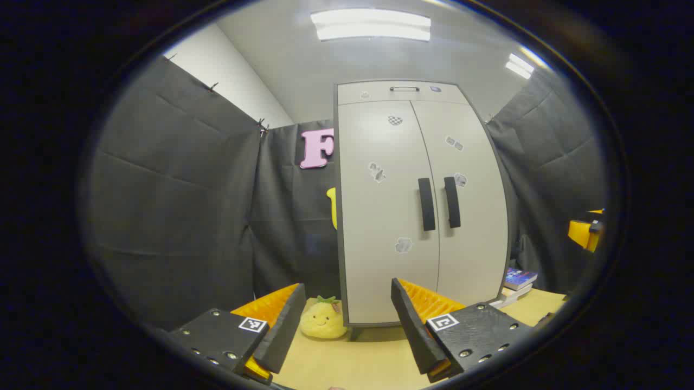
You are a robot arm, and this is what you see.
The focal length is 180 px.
* **shallower of the spot at column 254, row 179 and the spot at column 387, row 254:** the spot at column 387, row 254
* **shallower of the pale grey double-door shoe cabinet located at column 417, row 206 and the spot at column 257, row 265:** the pale grey double-door shoe cabinet located at column 417, row 206
* **shallower of the yellow plush toy located at column 323, row 319 and the spot at column 319, row 140:** the yellow plush toy located at column 323, row 319
* **shallower of the spot at column 469, row 303 and the spot at column 459, row 108:** the spot at column 469, row 303
* **the spot at column 459, row 108 to the spot at column 387, row 254 straight line:** 67.5 cm
